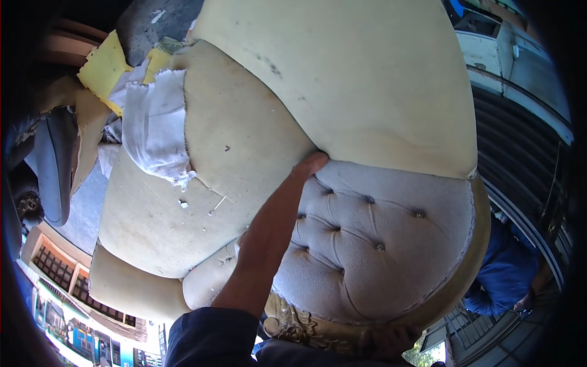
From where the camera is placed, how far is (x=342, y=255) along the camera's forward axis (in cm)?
36.4

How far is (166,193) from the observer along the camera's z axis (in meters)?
0.424

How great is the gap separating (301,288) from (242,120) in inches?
15.85

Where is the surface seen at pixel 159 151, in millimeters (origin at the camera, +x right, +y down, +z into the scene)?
(-310, -86, 356)

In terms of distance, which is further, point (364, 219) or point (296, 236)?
point (296, 236)

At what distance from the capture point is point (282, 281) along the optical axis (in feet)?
1.417

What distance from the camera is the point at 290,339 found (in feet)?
1.206

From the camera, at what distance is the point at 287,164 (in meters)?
0.490

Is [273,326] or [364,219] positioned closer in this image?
[364,219]

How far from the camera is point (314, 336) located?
0.336m

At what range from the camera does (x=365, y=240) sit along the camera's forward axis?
0.350 metres

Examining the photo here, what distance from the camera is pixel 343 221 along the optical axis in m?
0.427

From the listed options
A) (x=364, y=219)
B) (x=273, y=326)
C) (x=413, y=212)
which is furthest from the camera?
(x=273, y=326)

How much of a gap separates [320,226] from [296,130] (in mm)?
246

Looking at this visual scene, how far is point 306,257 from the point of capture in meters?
0.430

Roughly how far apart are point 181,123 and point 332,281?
47.6cm

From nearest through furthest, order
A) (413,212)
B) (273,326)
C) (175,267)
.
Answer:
(413,212) → (273,326) → (175,267)

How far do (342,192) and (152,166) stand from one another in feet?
1.556

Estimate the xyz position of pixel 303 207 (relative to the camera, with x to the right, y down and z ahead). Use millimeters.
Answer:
(36, 57, 537)

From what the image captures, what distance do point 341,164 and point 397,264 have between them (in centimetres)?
27.1

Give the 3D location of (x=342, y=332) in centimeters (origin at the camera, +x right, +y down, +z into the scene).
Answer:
(10.9, 30.7, 30.1)

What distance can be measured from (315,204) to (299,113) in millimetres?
240
